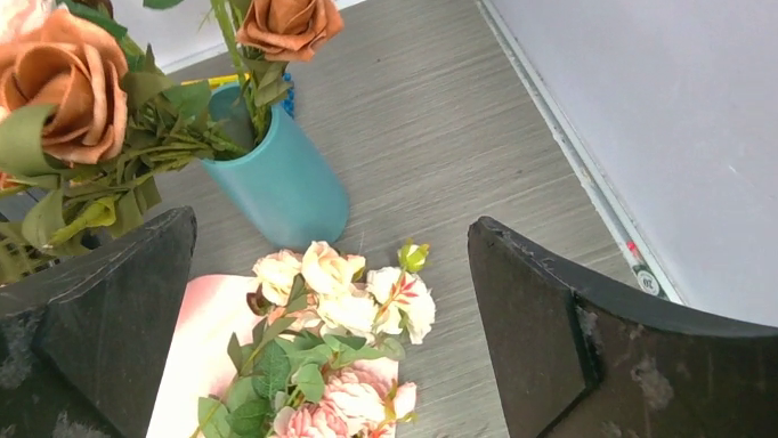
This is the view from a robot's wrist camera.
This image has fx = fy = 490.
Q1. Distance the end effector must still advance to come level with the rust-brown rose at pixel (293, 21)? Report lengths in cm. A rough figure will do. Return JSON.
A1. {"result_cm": 12}

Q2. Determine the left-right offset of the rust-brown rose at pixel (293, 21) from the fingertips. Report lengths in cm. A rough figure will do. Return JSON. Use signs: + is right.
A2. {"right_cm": -2}

